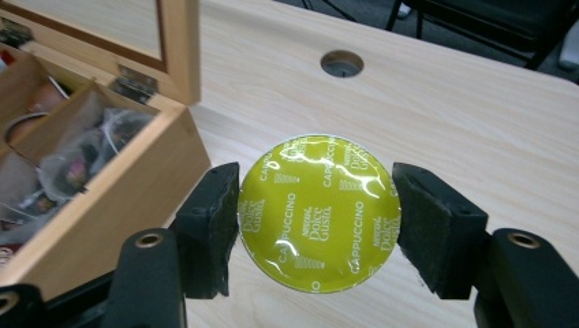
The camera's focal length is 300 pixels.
I'm wondering whether the yellow-lidded cappuccino capsule is less wide than 10 centimeters. -> Yes
I'm wondering whether the metal hinge at (135,85) is less wide than 3 centimeters. -> Yes
What's the distance to the metal hinge at (135,85) from the camera position (cm)? -> 21.6 centimeters
I'd like the distance from the camera to the yellow-lidded cappuccino capsule. Answer in cm. -> 8.2 centimeters
